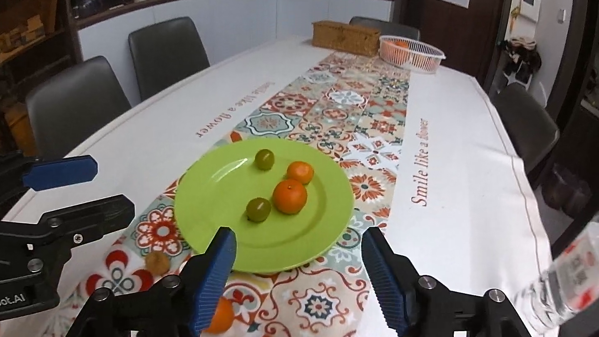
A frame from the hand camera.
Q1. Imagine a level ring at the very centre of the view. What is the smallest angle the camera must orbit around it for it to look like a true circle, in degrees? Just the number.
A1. 49

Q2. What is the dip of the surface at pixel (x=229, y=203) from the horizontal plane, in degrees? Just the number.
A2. 2

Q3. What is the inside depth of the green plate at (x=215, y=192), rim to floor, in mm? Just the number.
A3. 16

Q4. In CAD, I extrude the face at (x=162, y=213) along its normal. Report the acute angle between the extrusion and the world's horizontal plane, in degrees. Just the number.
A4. 90

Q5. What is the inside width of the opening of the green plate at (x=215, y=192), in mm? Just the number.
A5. 196

